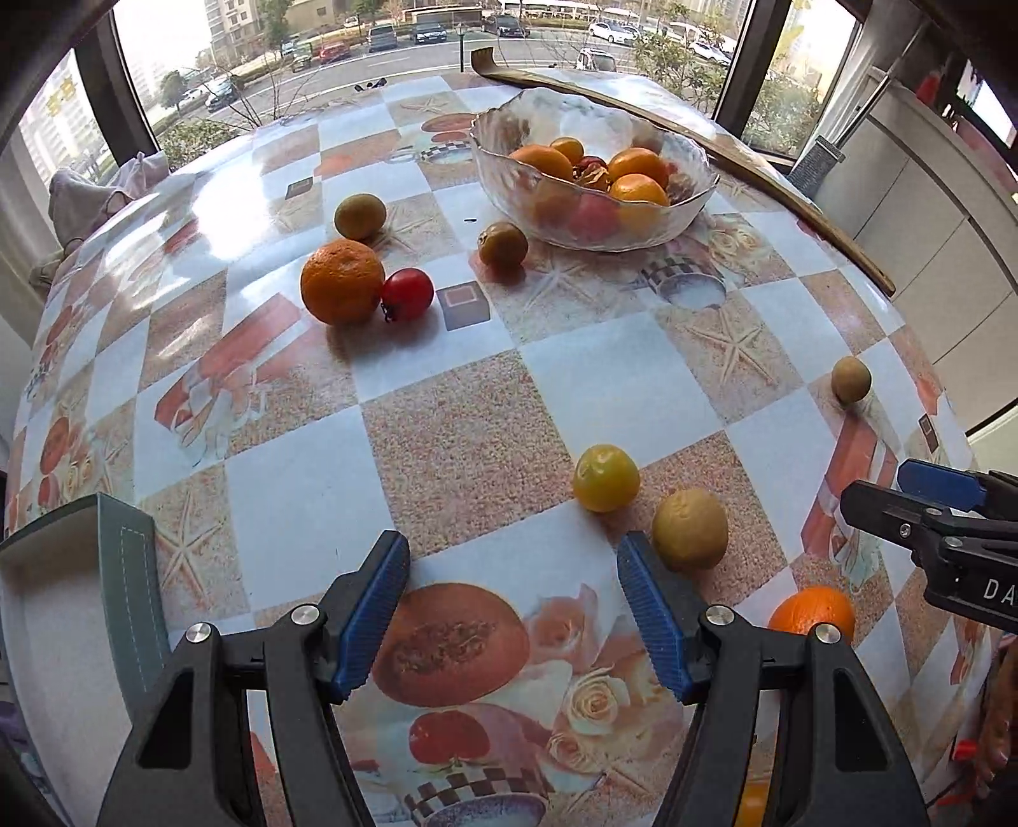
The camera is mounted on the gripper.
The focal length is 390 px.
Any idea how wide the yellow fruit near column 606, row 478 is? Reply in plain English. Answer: The breadth of the yellow fruit near column 606, row 478 is about 22 mm.
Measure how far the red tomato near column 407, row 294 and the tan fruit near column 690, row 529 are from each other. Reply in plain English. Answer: A string stretched from the red tomato to the tan fruit near column 690, row 529 would measure 133 mm.
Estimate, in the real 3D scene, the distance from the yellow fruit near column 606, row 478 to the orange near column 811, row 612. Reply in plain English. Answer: The direct distance between the yellow fruit near column 606, row 478 and the orange works out to 88 mm.
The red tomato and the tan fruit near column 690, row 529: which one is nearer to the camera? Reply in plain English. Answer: When the red tomato and the tan fruit near column 690, row 529 are compared by distance to the camera, the closer is the tan fruit.
